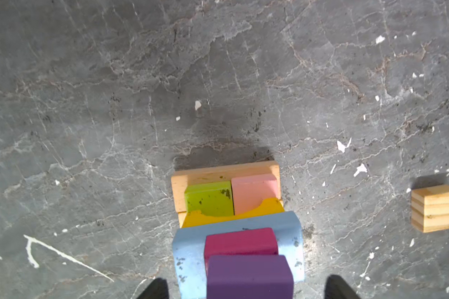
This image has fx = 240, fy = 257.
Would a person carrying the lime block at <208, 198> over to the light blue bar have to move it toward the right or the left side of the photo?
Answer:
right
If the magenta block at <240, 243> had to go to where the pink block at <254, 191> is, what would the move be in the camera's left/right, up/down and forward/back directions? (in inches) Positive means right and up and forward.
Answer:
[0.3, 0.5, 2.1]
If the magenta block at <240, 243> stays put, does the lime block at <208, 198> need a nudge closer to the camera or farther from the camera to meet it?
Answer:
closer
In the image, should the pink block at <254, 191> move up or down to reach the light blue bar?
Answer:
down
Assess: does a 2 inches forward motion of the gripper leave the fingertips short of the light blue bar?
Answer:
no
